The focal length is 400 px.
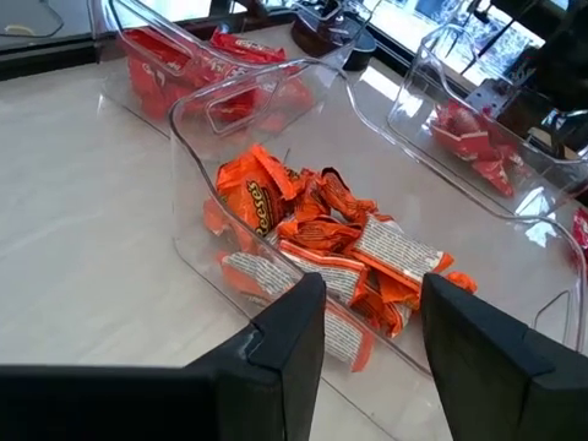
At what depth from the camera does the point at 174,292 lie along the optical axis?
0.882 feet

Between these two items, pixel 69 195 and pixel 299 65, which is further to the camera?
pixel 299 65

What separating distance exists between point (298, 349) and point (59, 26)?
2.422 meters

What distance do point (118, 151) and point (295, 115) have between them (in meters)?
0.188

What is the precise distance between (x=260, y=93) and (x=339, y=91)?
0.719 ft

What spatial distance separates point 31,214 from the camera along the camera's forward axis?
27.4 centimetres

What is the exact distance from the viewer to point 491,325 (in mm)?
70

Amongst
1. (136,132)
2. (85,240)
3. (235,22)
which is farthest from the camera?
(235,22)

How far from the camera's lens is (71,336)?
0.233 metres

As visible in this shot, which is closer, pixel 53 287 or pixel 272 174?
pixel 53 287

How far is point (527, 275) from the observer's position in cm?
39.9

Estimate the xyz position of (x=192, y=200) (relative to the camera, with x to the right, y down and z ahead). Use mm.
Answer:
(-62, -12, 251)

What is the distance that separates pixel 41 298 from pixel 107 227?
6.3 cm

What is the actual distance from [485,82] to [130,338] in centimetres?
65.8

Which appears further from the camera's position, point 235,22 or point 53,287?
point 235,22

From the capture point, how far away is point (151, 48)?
0.328 meters

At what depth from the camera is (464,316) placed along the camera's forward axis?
2.92 inches

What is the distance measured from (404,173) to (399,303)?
209 millimetres

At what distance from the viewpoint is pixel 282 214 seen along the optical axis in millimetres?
305

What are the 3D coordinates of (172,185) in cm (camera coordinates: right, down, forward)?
(-9.7, -2.8, 32.8)

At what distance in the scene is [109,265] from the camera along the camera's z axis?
26.8 centimetres

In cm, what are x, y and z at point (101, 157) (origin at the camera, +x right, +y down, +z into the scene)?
(-15.1, -5.0, 32.4)

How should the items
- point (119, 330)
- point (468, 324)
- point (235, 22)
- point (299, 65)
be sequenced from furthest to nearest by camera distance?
1. point (235, 22)
2. point (299, 65)
3. point (119, 330)
4. point (468, 324)
